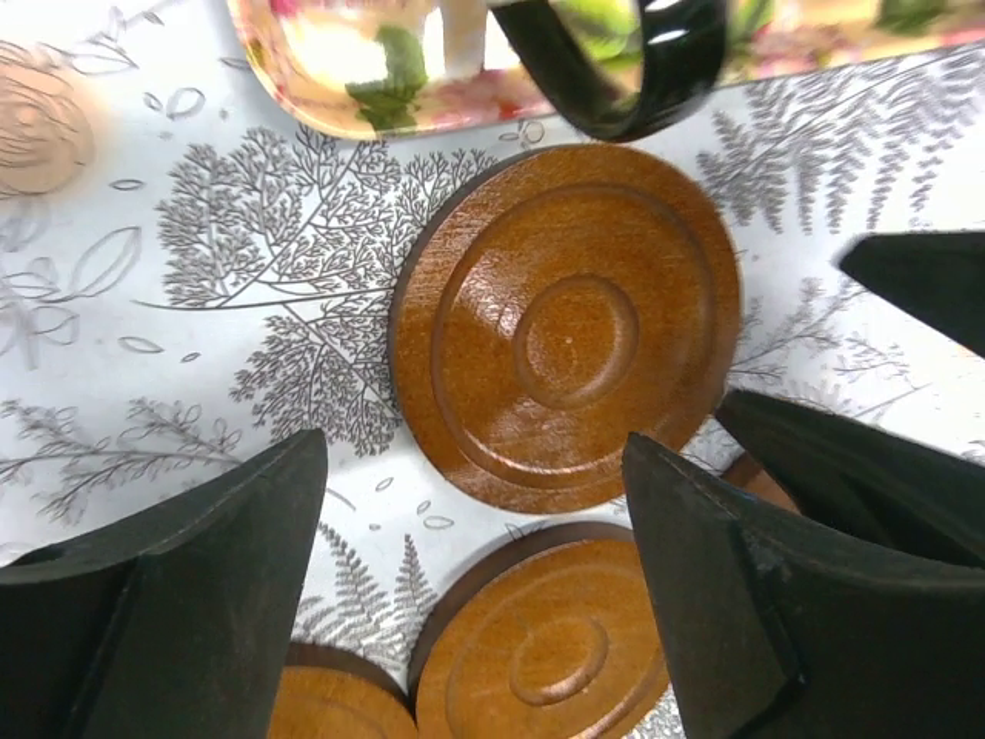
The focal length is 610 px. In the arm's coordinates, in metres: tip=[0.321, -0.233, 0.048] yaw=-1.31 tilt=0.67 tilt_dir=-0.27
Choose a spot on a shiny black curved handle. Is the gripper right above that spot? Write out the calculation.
Shiny black curved handle: pixel (685, 31)
Going straight down, the gripper lands at: (448, 418)
Offset right in the picture ≈ 0.012 m
Offset up in the picture ≈ 0.083 m
Picture right, in the arm's axes = (cos(yaw), sin(yaw)) = (cos(-1.31), sin(-1.31)) = (0.258, -0.966)
Picture up, in the arm's axes = (-sin(yaw), cos(yaw)) = (0.966, 0.258)
Move = offset right × picture right + offset up × picture up = 0.012 × (0.258, -0.966) + 0.083 × (0.966, 0.258) = (0.083, 0.010) m
New position = tip + move = (0.321, -0.233) + (0.083, 0.010) = (0.404, -0.223) m
Distance to move = √(0.083² + 0.010²) = 0.084 m
Lined up (within 0.02 m)? 0.084 ≥ 0.02, so no
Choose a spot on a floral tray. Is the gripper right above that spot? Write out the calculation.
Floral tray: pixel (357, 68)
Going straight down, the gripper lands at: (448, 418)
Offset right in the picture ≈ -0.019 m
Offset up in the picture ≈ 0.087 m
Picture right, in the arm's axes = (cos(yaw), sin(yaw)) = (cos(-1.31), sin(-1.31)) = (0.258, -0.966)
Picture up, in the arm's axes = (-sin(yaw), cos(yaw)) = (0.966, 0.258)
Move = offset right × picture right + offset up × picture up = -0.019 × (0.258, -0.966) + 0.087 × (0.966, 0.258) = (0.079, 0.041) m
New position = tip + move = (0.321, -0.233) + (0.079, 0.041) = (0.400, -0.192) m
Distance to move = √(0.079² + 0.041²) = 0.089 m
Lined up (within 0.02 m)? 0.089 ≥ 0.02, so no
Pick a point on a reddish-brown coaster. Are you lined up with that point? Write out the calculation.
Reddish-brown coaster: pixel (565, 308)
Going straight down, the gripper lands at: (448, 418)
Offset right in the picture ≈ 0.037 m
Offset up in the picture ≈ 0.027 m
Picture right, in the arm's axes = (cos(yaw), sin(yaw)) = (cos(-1.31), sin(-1.31)) = (0.258, -0.966)
Picture up, in the arm's axes = (-sin(yaw), cos(yaw)) = (0.966, 0.258)
Move = offset right × picture right + offset up × picture up = 0.037 × (0.258, -0.966) + 0.027 × (0.966, 0.258) = (0.036, -0.029) m
New position = tip + move = (0.321, -0.233) + (0.036, -0.029) = (0.357, -0.262) m
Distance to move = √(0.036² + (-0.029)²) = 0.046 m
Lined up (within 0.02 m)? 0.046 ≥ 0.02, so no
